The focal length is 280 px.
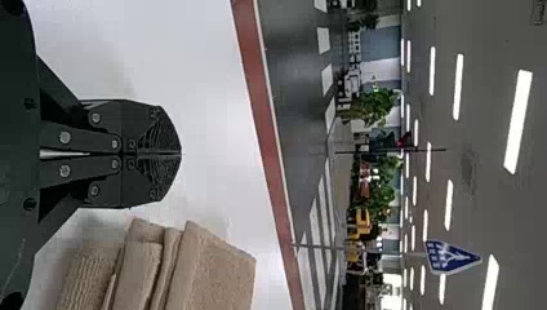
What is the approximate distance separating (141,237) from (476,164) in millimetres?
5692

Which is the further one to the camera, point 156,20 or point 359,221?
point 359,221

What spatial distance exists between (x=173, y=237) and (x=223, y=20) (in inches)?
11.92

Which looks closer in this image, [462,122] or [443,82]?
[462,122]

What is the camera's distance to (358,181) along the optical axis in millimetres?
11474

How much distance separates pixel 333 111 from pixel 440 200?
3.55m

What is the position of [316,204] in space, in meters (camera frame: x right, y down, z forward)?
(0.727, 0.859, 4.727)

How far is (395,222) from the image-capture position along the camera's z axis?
12.02m

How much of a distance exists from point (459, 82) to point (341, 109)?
3.68m

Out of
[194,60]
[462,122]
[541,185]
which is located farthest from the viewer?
[462,122]

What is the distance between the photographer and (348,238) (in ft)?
29.27

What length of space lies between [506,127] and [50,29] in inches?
185.67

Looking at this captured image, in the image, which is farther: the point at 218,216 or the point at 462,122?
the point at 462,122

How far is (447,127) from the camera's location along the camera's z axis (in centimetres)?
635.5

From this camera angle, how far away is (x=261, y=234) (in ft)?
1.61

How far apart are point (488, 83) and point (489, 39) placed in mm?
634

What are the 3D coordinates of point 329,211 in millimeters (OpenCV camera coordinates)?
(1223, 1253, 6111)

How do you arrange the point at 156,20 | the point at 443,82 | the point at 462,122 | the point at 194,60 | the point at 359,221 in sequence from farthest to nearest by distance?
the point at 359,221 → the point at 443,82 → the point at 462,122 → the point at 194,60 → the point at 156,20

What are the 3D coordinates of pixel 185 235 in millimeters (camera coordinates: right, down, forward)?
(-72, 67, 228)

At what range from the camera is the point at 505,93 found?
3656 millimetres

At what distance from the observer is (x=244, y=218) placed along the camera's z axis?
43.0 centimetres

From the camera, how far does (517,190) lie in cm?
340.0

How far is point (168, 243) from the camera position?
0.21 meters
